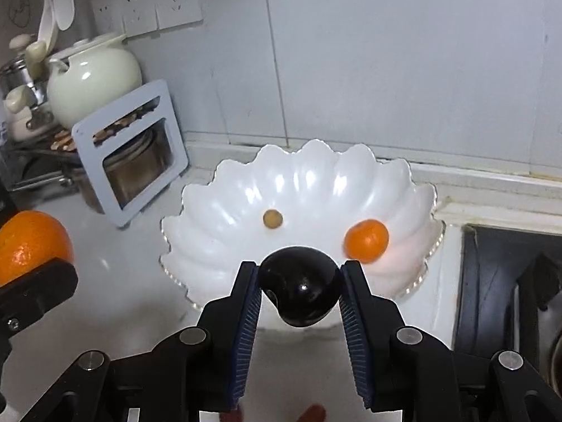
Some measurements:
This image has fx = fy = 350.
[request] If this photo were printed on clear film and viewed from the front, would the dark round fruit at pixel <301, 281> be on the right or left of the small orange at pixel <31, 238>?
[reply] right
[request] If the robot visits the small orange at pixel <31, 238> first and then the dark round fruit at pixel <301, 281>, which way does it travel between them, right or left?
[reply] right
